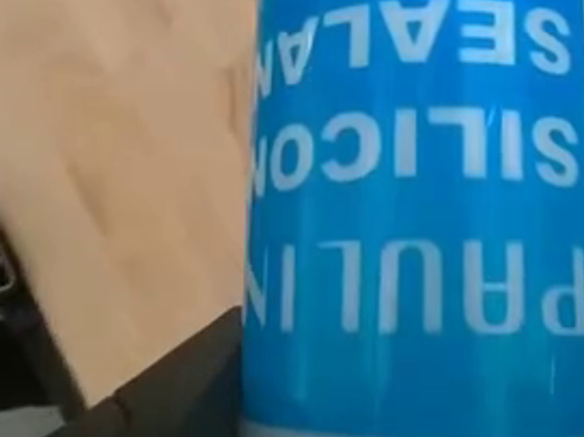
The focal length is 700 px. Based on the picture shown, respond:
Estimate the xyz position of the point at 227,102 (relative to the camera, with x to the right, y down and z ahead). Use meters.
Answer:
(-0.029, -0.054, 0.327)

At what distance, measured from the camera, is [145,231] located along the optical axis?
1.157 feet

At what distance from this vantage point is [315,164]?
77 mm

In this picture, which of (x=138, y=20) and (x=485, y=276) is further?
(x=138, y=20)

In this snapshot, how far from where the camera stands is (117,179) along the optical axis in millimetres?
357

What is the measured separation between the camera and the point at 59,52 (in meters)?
0.36

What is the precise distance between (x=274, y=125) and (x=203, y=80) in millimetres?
258

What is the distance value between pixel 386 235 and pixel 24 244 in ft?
1.15

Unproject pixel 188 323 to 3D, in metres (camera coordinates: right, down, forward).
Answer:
(-0.050, 0.052, 0.347)

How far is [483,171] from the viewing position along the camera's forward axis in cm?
7.2

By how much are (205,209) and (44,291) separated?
11.1cm

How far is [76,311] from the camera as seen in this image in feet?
1.23

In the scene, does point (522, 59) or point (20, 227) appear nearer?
point (522, 59)

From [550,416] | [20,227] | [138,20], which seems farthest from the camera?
[20,227]

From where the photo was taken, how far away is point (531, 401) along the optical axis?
0.226 ft

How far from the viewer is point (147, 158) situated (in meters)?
0.35

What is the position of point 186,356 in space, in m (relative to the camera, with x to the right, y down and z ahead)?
(-0.013, 0.017, 0.086)

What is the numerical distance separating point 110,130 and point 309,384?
0.30 meters

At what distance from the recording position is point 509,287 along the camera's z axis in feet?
0.23

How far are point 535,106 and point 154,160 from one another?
289 mm

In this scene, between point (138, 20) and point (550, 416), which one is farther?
point (138, 20)

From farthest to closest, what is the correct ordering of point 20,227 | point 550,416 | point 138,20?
point 20,227, point 138,20, point 550,416
